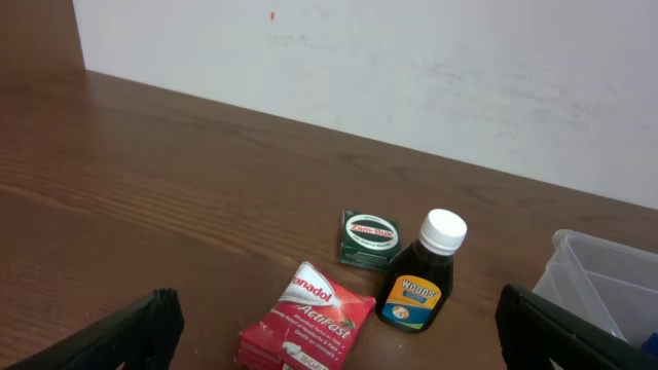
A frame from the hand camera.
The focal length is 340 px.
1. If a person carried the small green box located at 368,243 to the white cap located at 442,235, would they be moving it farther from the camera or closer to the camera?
closer
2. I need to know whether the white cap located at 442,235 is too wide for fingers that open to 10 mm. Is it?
yes
